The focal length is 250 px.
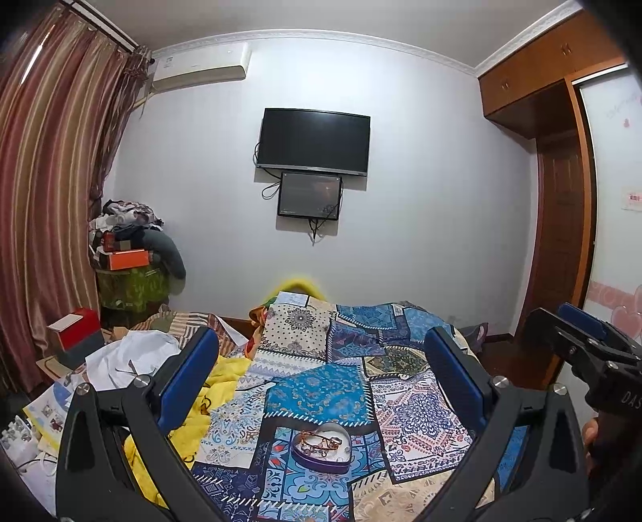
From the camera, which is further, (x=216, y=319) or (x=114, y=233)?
(x=114, y=233)

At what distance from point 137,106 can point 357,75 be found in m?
1.927

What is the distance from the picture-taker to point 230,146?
60.66 inches

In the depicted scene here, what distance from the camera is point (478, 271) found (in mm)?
1763

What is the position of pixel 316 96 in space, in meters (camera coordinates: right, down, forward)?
(-0.036, -1.171, 1.503)

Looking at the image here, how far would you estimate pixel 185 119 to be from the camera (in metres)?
1.481

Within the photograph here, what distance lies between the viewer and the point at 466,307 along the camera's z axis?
1.816m

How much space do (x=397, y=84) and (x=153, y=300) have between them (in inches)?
94.21

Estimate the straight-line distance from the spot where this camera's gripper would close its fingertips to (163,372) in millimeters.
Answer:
84

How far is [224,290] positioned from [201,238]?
416mm

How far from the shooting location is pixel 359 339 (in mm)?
872

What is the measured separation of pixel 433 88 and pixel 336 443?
2.252 metres

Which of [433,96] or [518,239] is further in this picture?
[518,239]

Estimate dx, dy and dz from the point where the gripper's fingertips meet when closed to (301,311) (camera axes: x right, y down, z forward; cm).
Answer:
(-7.1, 15.3, 73.7)

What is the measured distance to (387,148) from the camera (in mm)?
1585

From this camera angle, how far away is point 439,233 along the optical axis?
1.696m

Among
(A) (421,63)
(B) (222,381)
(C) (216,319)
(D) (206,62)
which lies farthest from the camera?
(A) (421,63)

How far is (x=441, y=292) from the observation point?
1.778 meters

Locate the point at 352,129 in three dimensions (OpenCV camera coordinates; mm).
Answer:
(209, -870, 1489)

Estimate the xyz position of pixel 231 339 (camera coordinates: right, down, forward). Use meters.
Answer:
(-0.423, 0.375, 1.062)

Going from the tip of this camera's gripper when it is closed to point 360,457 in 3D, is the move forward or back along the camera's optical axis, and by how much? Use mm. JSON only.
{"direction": "forward", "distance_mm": 180}

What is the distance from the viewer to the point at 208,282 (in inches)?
66.31

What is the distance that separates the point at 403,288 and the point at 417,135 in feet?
3.785

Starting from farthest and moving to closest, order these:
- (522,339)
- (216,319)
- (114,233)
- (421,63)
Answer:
(522,339) → (421,63) → (114,233) → (216,319)

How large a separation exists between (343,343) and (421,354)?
0.918 ft

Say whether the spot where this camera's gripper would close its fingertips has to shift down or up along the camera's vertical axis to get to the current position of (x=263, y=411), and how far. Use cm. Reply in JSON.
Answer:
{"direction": "down", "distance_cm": 26.7}
